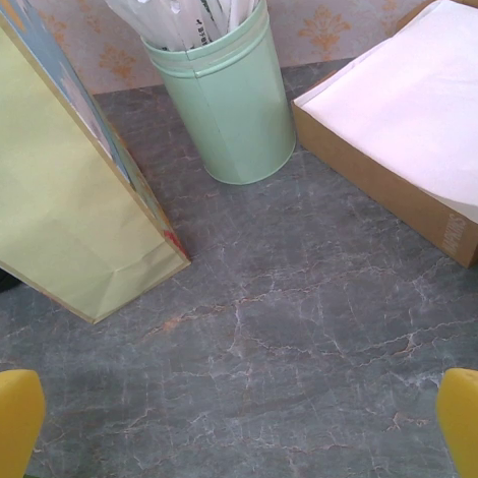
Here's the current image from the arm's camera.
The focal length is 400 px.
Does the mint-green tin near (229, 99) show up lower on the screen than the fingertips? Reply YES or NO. NO
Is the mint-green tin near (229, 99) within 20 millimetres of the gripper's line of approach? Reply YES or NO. NO
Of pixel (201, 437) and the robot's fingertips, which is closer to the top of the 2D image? the robot's fingertips
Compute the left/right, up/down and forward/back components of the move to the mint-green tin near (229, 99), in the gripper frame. 8 millimetres left / 32 millimetres up / 276 millimetres forward
